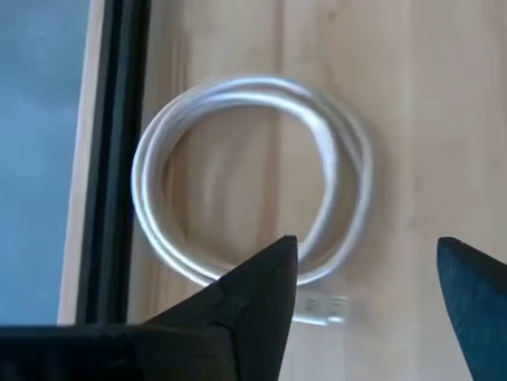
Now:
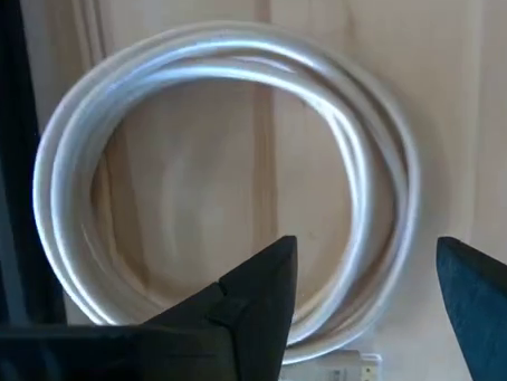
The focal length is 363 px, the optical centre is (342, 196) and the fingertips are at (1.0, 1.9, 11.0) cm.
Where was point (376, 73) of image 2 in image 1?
[346, 104]
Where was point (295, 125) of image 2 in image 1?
[293, 133]
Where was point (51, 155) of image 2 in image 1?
[144, 152]
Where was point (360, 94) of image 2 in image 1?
[334, 114]
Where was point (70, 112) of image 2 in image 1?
[157, 125]
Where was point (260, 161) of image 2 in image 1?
[270, 155]
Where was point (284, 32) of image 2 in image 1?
[289, 78]
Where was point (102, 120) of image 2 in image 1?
[175, 127]
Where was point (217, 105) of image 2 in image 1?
[245, 121]
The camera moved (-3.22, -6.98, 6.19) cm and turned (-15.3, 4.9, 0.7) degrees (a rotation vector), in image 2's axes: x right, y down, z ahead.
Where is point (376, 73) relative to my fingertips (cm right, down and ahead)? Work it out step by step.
Same point in image 1: (346, 104)
Lens distortion: small
Without the rotation = (346, 104) rotated by (15.3, -4.9, -0.7) degrees = (311, -10)
Disparity in y = -10 − 73 = -83 px
Pixels from centre = -10 − 196 = -206 px
Depth = (focal length × move down − pixels from centre × move ahead) / disparity = (363 × (-6.98) − (-206) × 6.19) / (-83) = (-2533.74 − (-1275.14)) / (-83) = -1258.6 / (-83) = 15.2 cm
Right of the camera = (x − centre x) × depth / focal length = (376 − 342) × 15.2 / 363 = 1.4 cm
Down from the camera = (y − centre y) × depth / focal length = (73 − 196) × 15.2 / 363 = -5.2 cm
Offset = (right, down, depth) − fingertips = (1.4, -5.2, 15.2) − (1.0, 1.9, 11.0) = (0.4, -7.1, 4.2) cm
Between the fingers? no
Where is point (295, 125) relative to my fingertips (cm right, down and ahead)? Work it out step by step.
Same point in image 1: (293, 133)
Lens distortion: small
Without the rotation = (293, 133) rotated by (15.3, -4.9, -0.7) degrees = (253, 24)
Disparity in y = 24 − 125 = -101 px
Pixels from centre = 24 − 196 = -172 px
Depth = (focal length × move down − pixels from centre × move ahead) / disparity = (363 × (-6.98) − (-172) × 6.19) / (-101) = (-2533.74 − (-1064.68)) / (-101) = -1469.06 / (-101) = 14.5 cm
Right of the camera = (x − centre x) × depth / focal length = (295 − 342) × 14.5 / 363 = -1.9 cm
Down from the camera = (y − centre y) × depth / focal length = (125 − 196) × 14.5 / 363 = -2.8 cm
Offset = (right, down, depth) − fingertips = (-1.9, -2.8, 14.5) − (1.0, 1.9, 11.0) = (-2.9, -4.7, 3.5) cm
Between the fingers? no
